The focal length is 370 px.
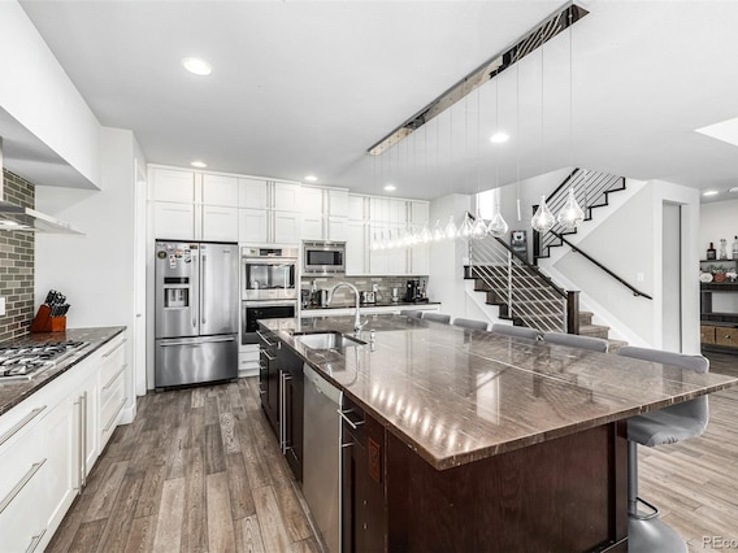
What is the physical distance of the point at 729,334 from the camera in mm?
6149

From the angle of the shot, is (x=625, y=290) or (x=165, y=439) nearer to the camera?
(x=165, y=439)

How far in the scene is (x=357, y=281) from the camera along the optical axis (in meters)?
6.17

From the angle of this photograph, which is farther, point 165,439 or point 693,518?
point 165,439

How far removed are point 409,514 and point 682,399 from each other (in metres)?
1.16

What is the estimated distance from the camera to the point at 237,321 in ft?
15.3

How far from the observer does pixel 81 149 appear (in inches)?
108

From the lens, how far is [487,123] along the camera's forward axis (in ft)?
10.7

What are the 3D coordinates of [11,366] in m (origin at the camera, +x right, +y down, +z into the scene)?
(-1.75, 0.44, 1.80)

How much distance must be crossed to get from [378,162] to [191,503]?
366 centimetres

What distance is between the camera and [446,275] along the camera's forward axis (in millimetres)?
5988

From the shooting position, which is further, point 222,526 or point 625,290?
point 625,290

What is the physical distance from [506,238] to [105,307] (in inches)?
270

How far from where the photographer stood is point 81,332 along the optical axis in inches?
116

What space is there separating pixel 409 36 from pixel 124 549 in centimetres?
305

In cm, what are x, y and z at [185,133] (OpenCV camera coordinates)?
(-171, -134, 344)

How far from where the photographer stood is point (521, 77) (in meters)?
2.49

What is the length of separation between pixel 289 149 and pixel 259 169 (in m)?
0.89

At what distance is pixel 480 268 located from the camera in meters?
6.20

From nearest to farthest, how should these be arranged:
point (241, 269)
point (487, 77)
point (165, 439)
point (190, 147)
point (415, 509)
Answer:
point (415, 509)
point (487, 77)
point (165, 439)
point (190, 147)
point (241, 269)

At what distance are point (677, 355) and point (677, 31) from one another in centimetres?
178

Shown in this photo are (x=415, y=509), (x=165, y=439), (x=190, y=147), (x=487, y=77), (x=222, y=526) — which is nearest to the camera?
(x=415, y=509)

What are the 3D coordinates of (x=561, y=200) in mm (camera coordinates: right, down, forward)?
(3521, -1385, 6698)
